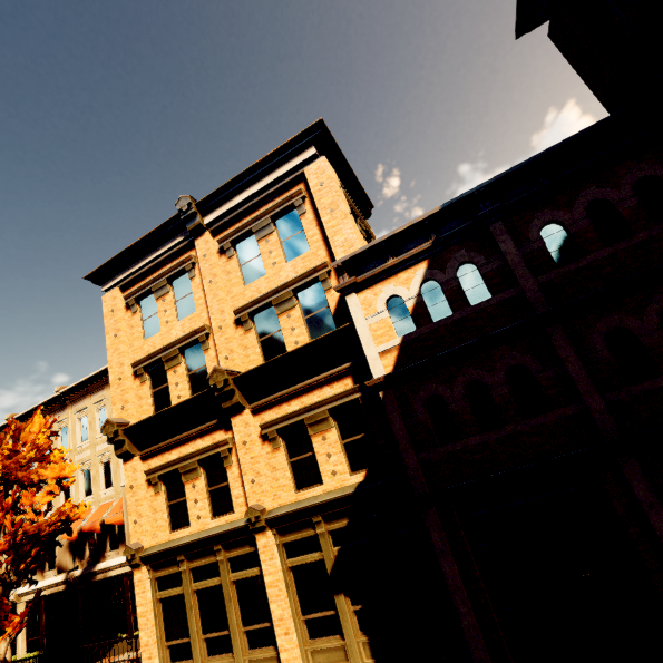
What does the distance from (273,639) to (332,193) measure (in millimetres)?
13088

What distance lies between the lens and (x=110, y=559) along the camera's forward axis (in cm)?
1754

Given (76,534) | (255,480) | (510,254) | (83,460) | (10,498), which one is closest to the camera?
(510,254)

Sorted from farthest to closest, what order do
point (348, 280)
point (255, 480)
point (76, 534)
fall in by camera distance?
point (76, 534) > point (255, 480) > point (348, 280)

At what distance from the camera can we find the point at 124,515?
54.5 feet

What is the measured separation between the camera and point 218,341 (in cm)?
1226

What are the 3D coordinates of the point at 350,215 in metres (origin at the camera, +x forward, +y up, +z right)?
(11.69, 3.79, 0.62)

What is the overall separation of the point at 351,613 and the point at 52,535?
1165cm

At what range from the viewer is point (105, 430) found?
12.7 metres

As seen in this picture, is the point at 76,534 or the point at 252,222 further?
the point at 76,534

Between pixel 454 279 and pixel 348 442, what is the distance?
17.3ft

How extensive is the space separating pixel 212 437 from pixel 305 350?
458cm

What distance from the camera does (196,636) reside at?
10.4 meters

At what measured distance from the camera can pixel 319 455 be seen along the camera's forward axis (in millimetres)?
10146

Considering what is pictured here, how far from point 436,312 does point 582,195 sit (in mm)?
4119

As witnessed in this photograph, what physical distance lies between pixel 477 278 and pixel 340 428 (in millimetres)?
5486

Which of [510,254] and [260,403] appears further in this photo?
[260,403]

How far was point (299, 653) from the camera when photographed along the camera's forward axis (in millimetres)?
9025

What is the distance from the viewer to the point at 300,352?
10483mm

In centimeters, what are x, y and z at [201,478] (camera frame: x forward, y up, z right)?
(1168, -481, -427)

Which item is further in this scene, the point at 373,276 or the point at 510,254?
the point at 373,276

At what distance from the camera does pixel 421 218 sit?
30.1ft

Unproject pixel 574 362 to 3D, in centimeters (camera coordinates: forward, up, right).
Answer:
(735, -65, 507)
